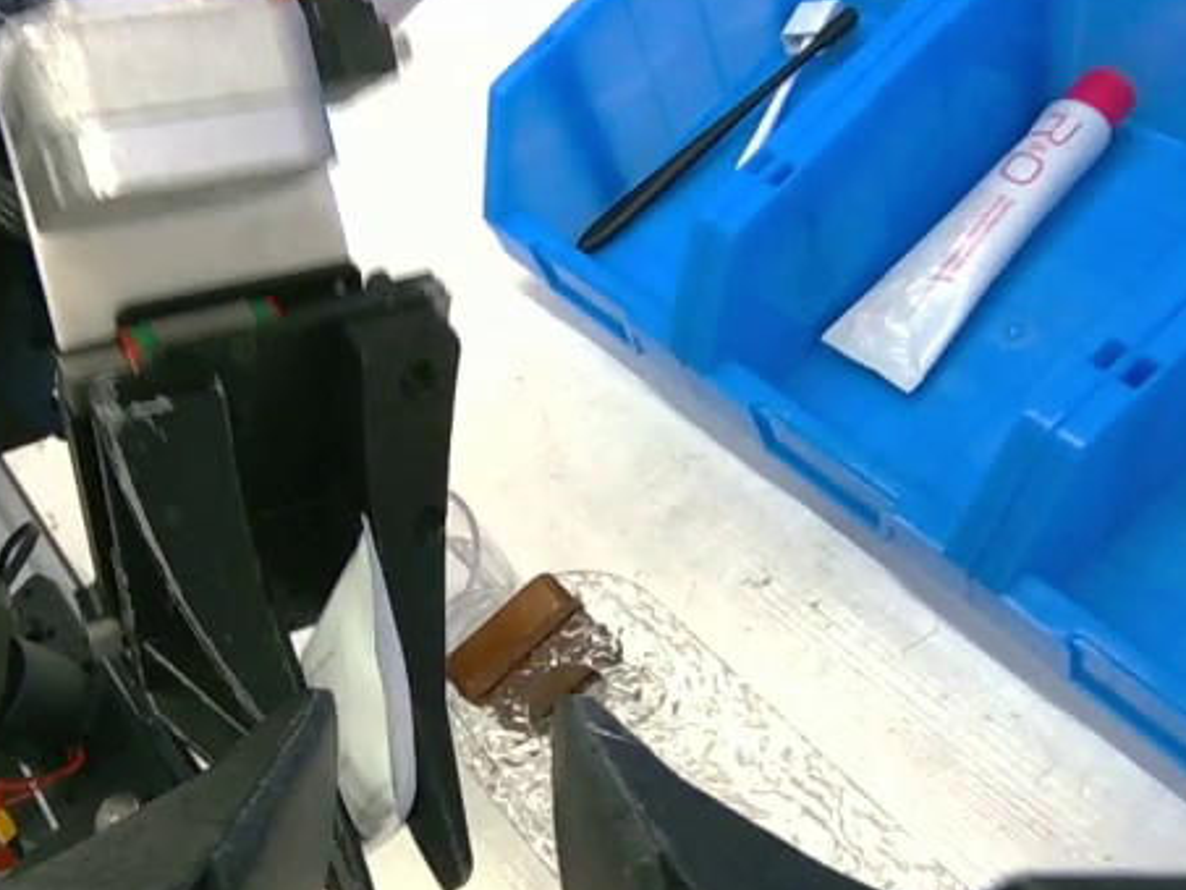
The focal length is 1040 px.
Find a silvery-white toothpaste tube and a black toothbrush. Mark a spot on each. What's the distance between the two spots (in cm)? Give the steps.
Silvery-white toothpaste tube: at (899, 328), depth ≈ 45.0 cm
Black toothbrush: at (661, 181), depth ≈ 54.3 cm
Difference in the image plane ≈ 13.3 cm
Depth difference = 54.3 − 45.0 = 9.3 cm
Straight-line distance = √(difference in the image plane² + depth difference²) = √(13.3² + 9.3²) = 16.2 cm
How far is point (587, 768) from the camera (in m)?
0.11
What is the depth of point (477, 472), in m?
0.54
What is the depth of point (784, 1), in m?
0.54
